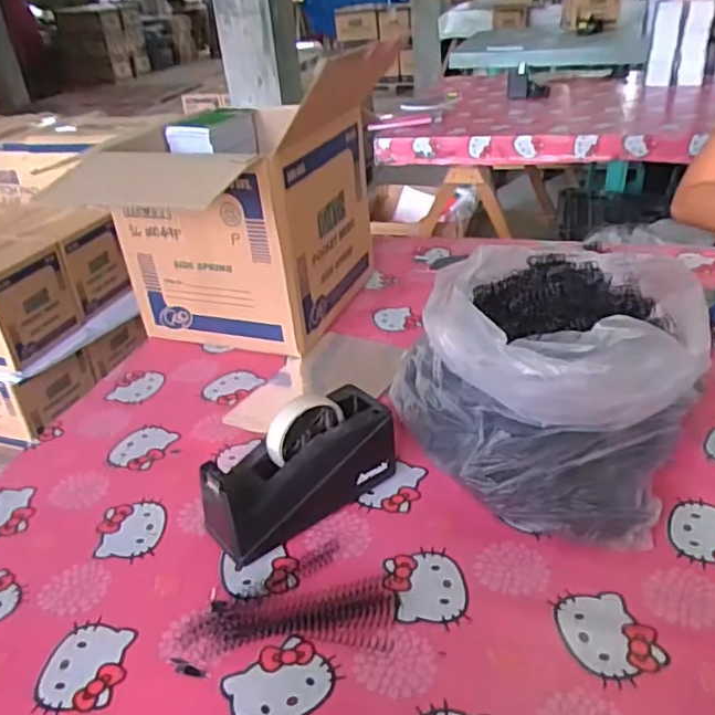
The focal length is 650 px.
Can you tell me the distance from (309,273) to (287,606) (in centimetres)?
52.8

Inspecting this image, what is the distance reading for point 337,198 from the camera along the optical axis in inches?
41.37

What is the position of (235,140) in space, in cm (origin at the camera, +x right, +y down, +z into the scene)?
(-21.3, -38.0, 115.6)

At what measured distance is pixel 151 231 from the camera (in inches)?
39.82

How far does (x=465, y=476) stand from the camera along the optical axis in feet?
2.15

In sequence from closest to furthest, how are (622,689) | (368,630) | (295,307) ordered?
(622,689) → (368,630) → (295,307)

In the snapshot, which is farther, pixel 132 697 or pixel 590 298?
pixel 590 298

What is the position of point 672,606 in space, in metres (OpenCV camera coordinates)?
(0.276, 0.217, 0.565)

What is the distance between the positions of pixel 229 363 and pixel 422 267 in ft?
1.50

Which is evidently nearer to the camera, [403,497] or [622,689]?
[622,689]

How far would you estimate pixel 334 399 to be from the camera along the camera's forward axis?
0.72 m

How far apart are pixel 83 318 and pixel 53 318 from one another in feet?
0.42

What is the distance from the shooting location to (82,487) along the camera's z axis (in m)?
0.78

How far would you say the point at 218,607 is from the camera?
0.60m

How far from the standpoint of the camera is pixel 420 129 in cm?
249.2

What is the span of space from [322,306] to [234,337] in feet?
0.48

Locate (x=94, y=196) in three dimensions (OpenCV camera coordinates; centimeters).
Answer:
(-40.5, -24.9, 101.6)

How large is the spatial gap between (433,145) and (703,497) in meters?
1.88

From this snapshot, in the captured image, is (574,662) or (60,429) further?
(60,429)

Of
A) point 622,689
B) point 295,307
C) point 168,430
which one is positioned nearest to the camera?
point 622,689

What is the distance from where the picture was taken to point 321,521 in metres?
0.70

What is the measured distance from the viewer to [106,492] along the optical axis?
772mm

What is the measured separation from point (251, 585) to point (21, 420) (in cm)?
209.5
